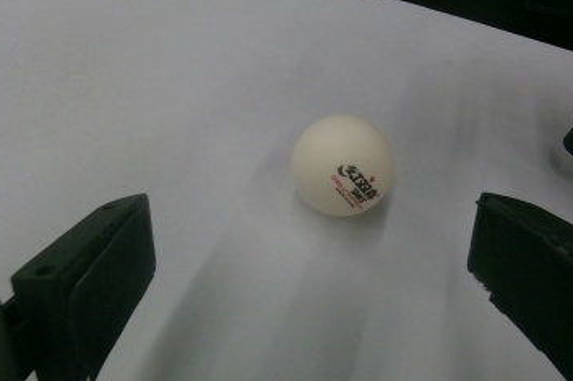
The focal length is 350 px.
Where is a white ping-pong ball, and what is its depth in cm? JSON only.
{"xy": [341, 162], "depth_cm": 12.2}
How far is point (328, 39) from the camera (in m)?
0.25
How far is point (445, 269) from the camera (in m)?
0.14
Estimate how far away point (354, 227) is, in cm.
14.8
